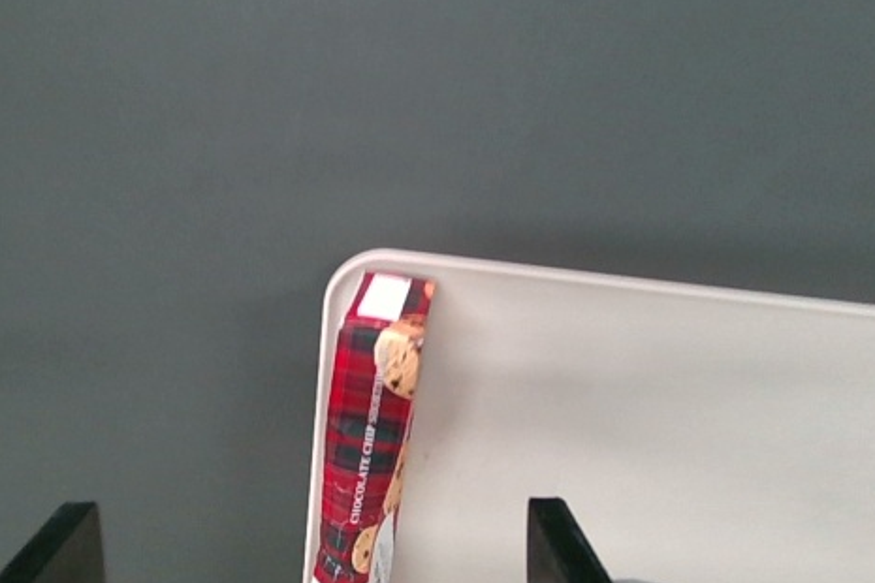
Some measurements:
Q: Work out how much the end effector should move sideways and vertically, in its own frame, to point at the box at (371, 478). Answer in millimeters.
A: 17 millimeters right / 66 millimeters down
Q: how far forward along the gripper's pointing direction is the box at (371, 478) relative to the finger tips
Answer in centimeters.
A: 15 centimeters
